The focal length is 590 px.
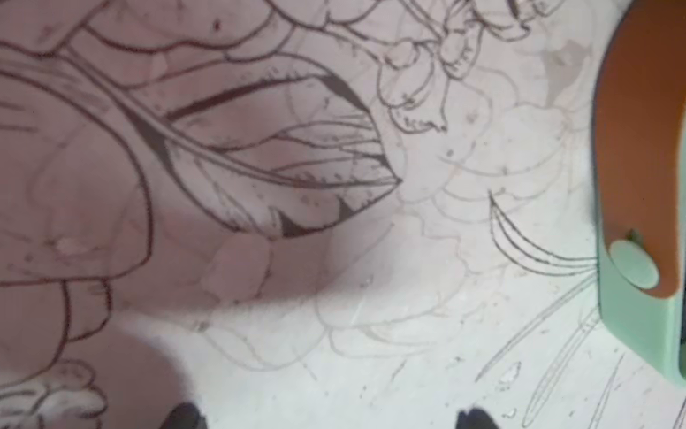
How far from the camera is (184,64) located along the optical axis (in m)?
0.077

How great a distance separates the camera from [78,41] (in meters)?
0.069

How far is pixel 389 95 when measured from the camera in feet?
0.317

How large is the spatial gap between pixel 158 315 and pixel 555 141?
8.4 cm

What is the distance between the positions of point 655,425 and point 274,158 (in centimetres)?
19.6

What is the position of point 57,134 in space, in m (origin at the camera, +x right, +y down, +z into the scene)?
(-0.036, -0.010, 0.073)

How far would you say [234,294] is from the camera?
99 mm

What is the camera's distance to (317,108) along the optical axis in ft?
0.297

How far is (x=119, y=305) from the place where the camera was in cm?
9.0

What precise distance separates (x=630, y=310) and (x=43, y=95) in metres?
0.138

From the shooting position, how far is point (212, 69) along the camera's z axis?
7.9cm

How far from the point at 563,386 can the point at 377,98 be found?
0.114m

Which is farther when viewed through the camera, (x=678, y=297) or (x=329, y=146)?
(x=678, y=297)

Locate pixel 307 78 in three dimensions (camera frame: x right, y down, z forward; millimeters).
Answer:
(-6, -20, 87)

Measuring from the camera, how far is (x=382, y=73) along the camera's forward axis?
0.307ft

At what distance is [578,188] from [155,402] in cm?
9.6

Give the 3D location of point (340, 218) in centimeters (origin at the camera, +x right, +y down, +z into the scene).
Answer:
(-0.1, 0.0, 10.4)

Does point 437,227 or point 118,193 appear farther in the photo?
point 437,227

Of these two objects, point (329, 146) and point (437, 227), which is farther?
point (437, 227)

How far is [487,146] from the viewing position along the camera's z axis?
0.375 ft

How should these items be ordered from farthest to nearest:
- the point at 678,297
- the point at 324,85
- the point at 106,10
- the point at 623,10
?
the point at 678,297 → the point at 623,10 → the point at 324,85 → the point at 106,10

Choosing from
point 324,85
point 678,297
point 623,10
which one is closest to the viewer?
point 324,85
